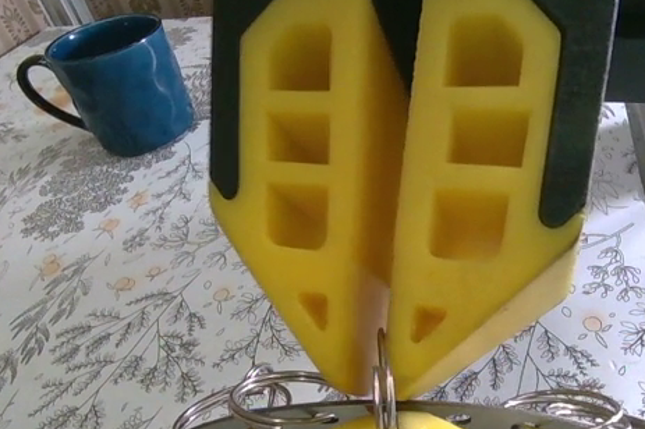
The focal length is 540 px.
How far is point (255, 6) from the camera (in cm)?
8.5
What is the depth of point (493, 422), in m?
0.104
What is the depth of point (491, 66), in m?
0.080
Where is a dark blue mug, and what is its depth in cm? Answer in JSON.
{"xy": [114, 63], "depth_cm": 38.5}
